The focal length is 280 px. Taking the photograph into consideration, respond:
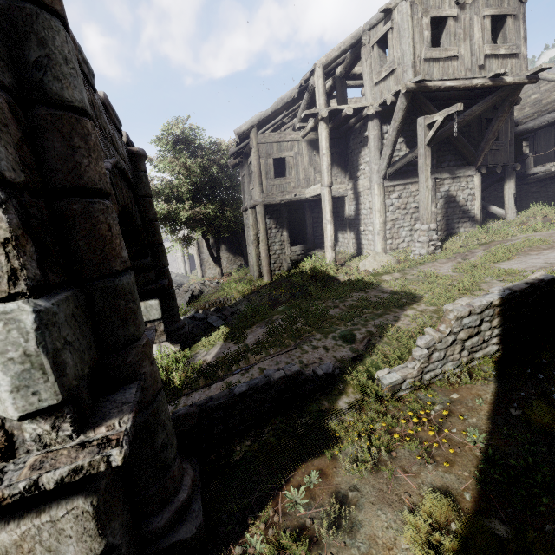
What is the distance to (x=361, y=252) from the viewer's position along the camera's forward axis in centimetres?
1399

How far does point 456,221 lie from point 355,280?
25.3 feet

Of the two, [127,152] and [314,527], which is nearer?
[314,527]

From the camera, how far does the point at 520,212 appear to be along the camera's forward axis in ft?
53.0

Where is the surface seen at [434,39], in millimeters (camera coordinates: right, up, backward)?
(6456, 9764, -11383)

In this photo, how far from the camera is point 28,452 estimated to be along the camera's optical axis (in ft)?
5.49

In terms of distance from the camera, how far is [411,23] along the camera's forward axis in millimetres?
8977

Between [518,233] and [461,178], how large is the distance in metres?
3.74

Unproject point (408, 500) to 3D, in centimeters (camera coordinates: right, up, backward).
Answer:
(125, -215, -267)

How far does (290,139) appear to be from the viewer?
13289mm

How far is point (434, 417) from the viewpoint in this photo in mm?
3498

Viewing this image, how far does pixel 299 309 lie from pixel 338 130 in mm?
10457

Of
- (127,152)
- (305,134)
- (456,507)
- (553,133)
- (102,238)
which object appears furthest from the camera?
(553,133)

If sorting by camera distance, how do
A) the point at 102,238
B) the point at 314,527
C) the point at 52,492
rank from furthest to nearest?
the point at 314,527, the point at 102,238, the point at 52,492

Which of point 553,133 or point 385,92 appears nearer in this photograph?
point 385,92

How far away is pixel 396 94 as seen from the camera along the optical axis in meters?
10.1

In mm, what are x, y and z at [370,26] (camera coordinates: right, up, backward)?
(3567, 9605, -10617)

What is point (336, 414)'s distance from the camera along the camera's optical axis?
4.00m

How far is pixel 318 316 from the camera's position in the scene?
251 inches

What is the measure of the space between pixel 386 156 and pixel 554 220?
768 centimetres

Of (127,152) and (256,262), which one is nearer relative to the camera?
(127,152)

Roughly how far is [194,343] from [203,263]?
23731 mm

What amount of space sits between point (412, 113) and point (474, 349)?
37.5 feet
